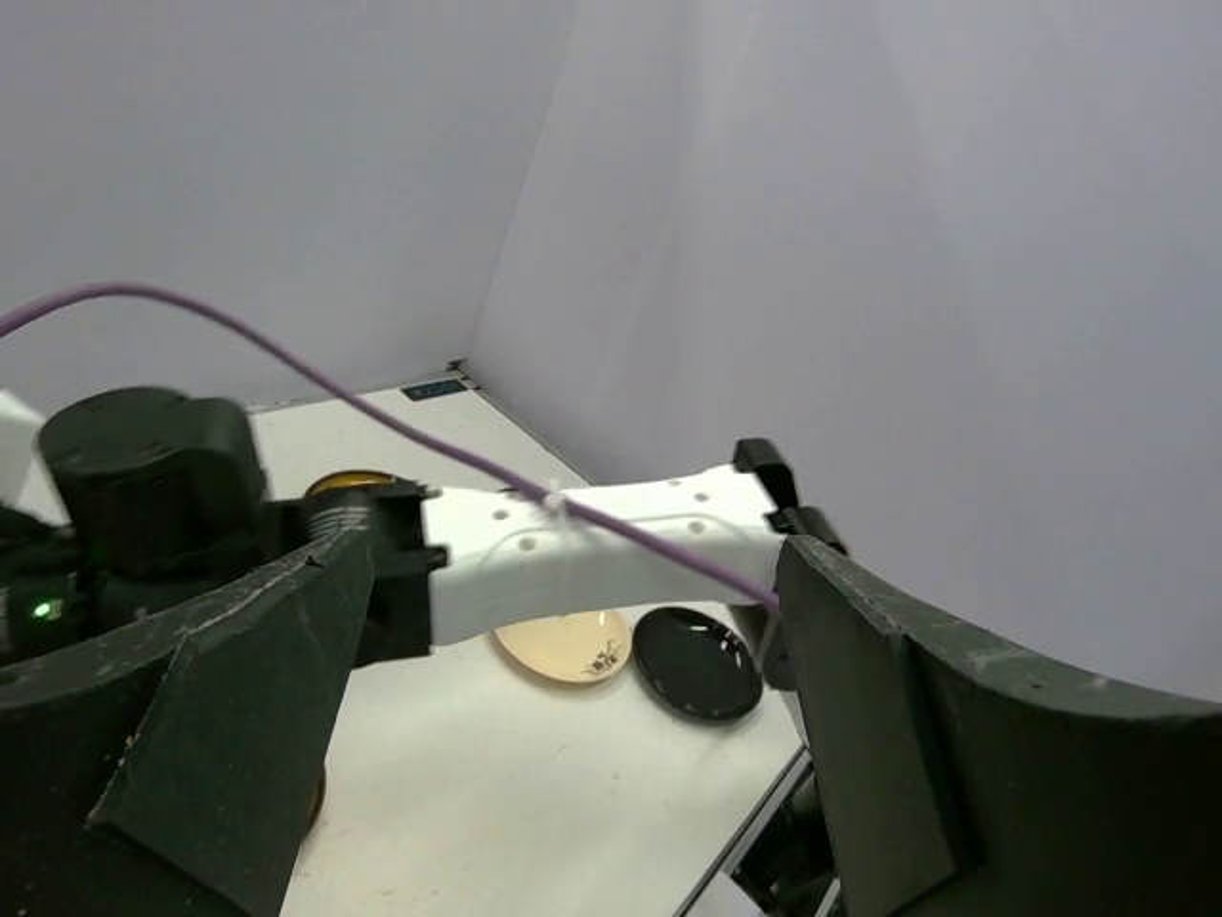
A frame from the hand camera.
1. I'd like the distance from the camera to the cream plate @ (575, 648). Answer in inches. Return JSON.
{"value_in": 30.4}
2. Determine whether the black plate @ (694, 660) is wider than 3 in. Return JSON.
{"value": true}
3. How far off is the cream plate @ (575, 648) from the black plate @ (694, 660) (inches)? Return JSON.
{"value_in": 5.3}
